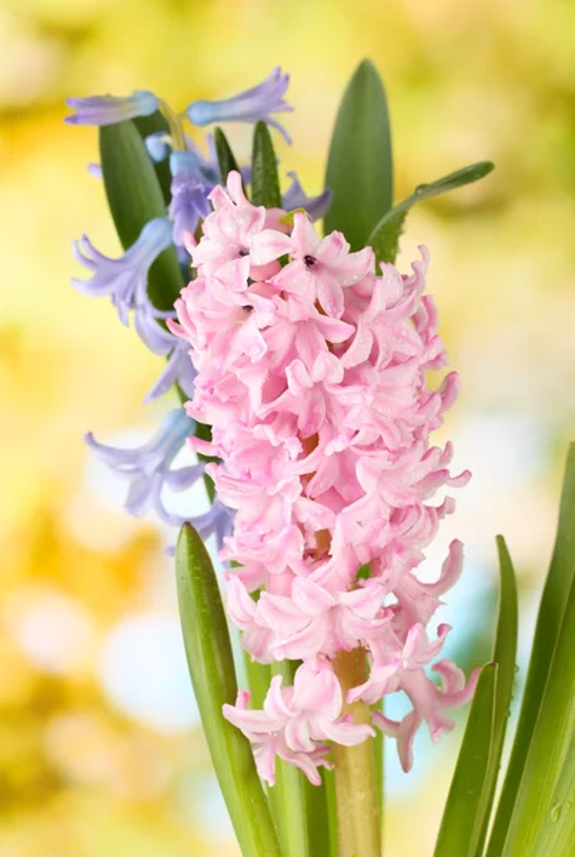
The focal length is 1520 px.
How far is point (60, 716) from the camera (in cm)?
48.5
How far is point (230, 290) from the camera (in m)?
0.302
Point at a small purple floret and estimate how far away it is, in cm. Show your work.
Position in the image: (153, 466)
Endpoints: (129, 512), (183, 410)
Apparent size = √((183 - 129)² + (512 - 410)²) = 115 px
Real size ≈ 2.8 cm
Distance = focal length × real size / apparent size = 1520 × 2.8 / 115 = 37.0 cm
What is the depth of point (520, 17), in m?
0.461
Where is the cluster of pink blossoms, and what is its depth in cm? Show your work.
Position in the image: (321, 473)
Endpoints: (236, 173), (360, 739)
Apparent size = √((360 - 236)² + (739 - 173)²) = 579 px
Real size ≈ 11.8 cm
Distance = focal length × real size / apparent size = 1520 × 11.8 / 579 = 31.0 cm
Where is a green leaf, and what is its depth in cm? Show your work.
Position in the image: (501, 684)
Endpoints: (478, 856), (504, 539)
Apparent size = √((504 - 478)² + (856 - 539)²) = 318 px
Real size ≈ 7.4 cm
Distance = focal length × real size / apparent size = 1520 × 7.4 / 318 = 35.4 cm
